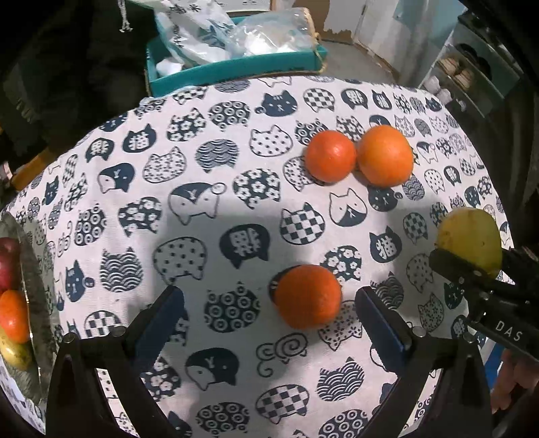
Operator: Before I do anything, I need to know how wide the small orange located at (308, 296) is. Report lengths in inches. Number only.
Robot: 1.6
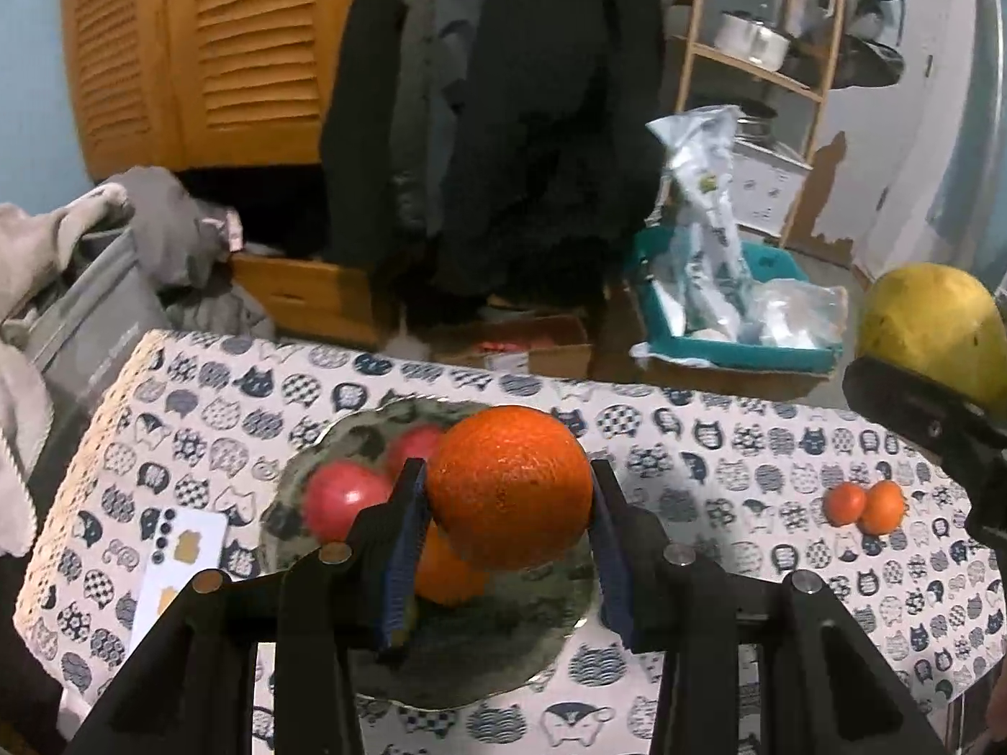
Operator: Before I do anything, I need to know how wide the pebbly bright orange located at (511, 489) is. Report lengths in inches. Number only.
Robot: 1.5
